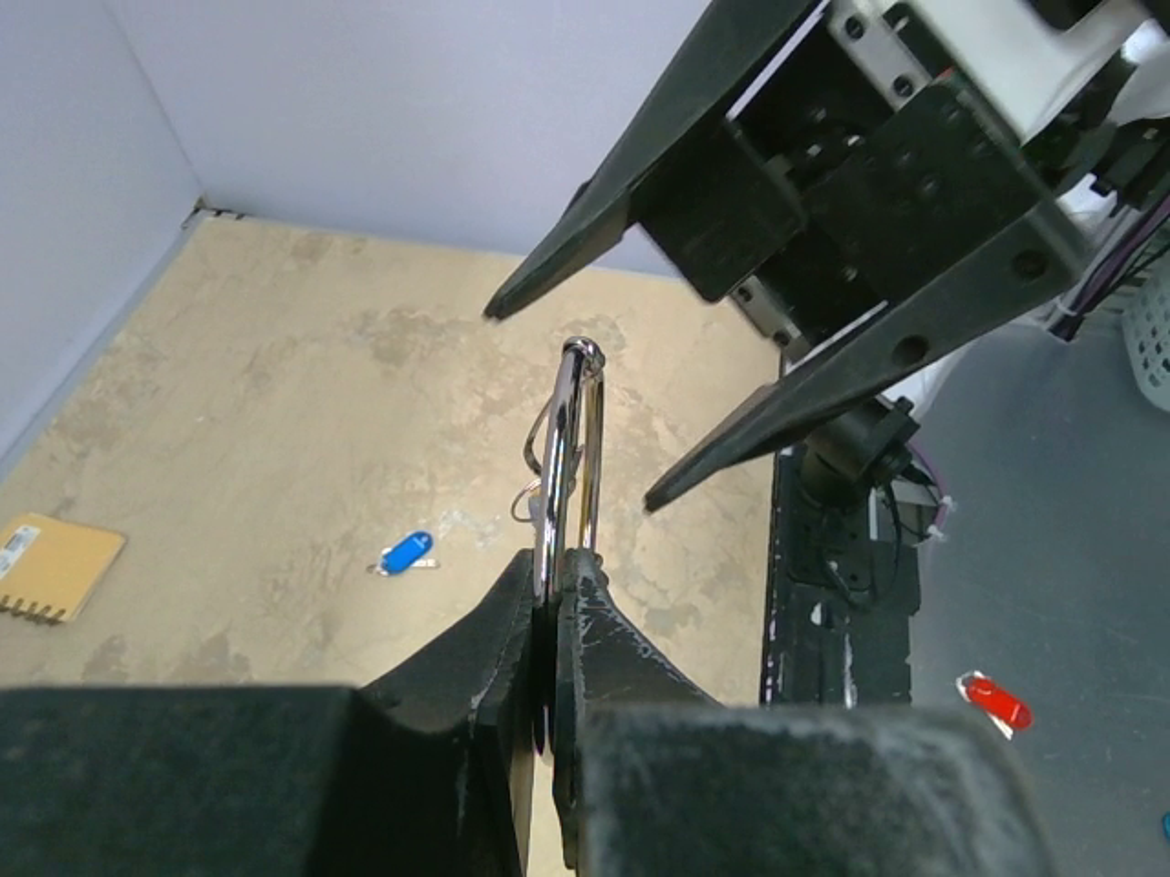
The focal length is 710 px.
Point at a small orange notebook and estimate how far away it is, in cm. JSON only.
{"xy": [55, 561], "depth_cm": 59.7}
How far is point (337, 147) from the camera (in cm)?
81.0
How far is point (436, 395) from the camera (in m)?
0.72
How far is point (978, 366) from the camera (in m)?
0.74
